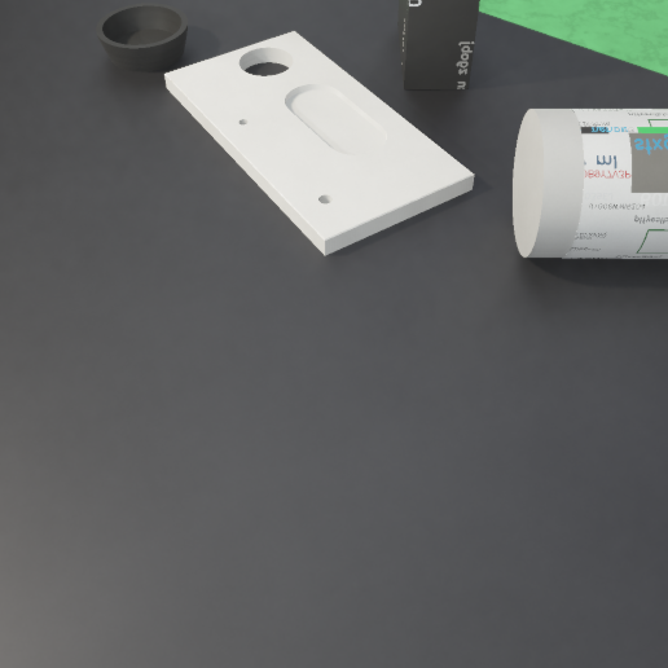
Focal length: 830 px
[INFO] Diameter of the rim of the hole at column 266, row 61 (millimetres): 30 mm
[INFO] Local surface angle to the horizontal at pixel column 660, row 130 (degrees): 8°
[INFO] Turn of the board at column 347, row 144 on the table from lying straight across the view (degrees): 57°
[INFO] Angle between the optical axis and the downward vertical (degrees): 41°
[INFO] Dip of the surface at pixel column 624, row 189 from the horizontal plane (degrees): 55°
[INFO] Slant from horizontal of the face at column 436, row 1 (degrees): 90°
